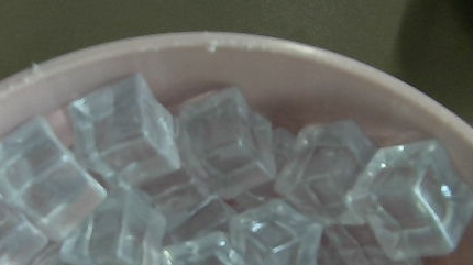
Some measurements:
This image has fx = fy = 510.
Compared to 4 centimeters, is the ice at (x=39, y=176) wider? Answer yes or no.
no
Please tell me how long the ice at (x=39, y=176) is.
around 2.9 centimeters
